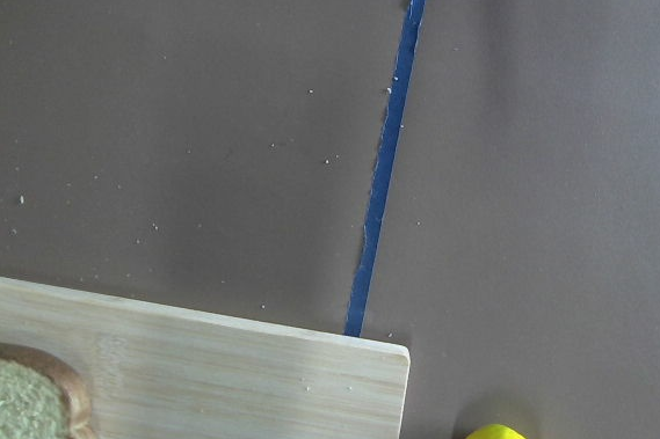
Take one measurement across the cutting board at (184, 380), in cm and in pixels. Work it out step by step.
Actual size ≈ 20.1 cm
Opposite edges: (65, 360), (400, 417)
Size in the image = √((400 − 65)² + (417 − 360)²) = 340 px
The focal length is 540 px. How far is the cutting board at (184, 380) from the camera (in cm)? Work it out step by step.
Distance from the camera = focal length × actual size / size in the image = 540 × 20.1 / 340 = 31.9 cm
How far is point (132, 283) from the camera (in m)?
0.329
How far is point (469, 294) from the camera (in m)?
0.323
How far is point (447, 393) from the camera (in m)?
0.324
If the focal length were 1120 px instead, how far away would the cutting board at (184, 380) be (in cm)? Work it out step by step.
Distance from the camera = focal length × actual size / size in the image = 1120 × 20.1 / 340 = 66.2 cm
